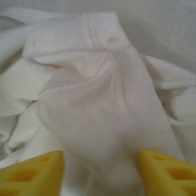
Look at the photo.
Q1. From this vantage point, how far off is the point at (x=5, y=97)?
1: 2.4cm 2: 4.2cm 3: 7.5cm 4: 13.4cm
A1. 4

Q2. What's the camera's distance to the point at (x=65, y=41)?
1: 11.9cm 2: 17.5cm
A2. 1

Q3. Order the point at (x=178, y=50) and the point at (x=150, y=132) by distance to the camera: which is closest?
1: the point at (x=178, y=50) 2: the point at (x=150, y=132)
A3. 2

